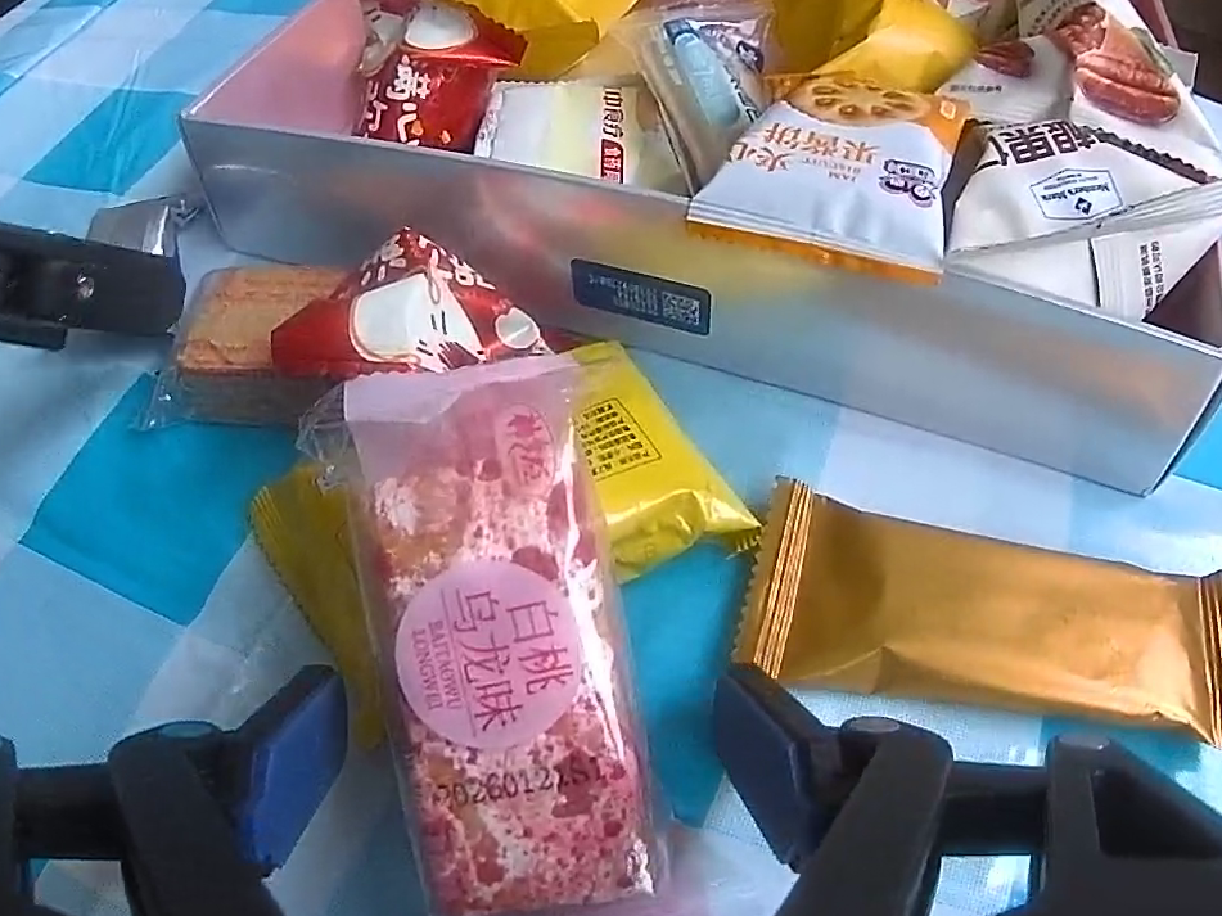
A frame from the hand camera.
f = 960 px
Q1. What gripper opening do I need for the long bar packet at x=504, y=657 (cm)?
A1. ~4cm

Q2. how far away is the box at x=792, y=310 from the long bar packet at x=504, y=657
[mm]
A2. ~99mm

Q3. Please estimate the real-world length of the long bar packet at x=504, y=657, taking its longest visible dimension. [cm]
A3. ~9cm

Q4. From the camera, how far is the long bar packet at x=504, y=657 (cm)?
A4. ~14cm

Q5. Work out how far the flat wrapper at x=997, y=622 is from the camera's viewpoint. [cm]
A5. ~16cm

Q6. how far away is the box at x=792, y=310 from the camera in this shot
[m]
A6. ~0.19m

